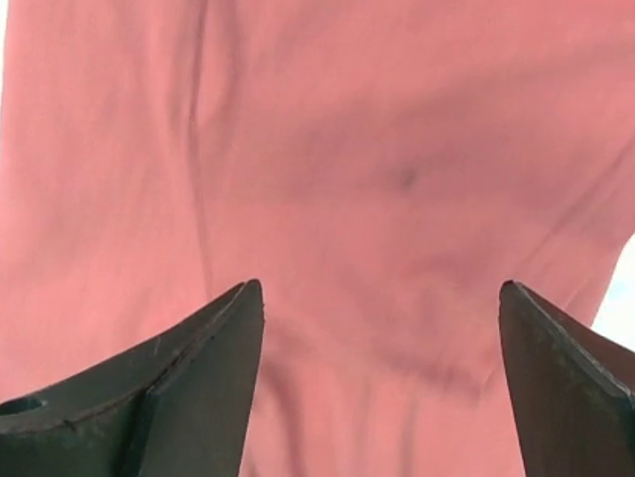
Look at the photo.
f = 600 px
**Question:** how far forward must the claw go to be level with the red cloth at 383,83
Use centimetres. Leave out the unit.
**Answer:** 8.3

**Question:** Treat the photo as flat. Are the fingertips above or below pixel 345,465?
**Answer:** above

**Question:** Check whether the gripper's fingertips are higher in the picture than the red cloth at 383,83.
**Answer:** no

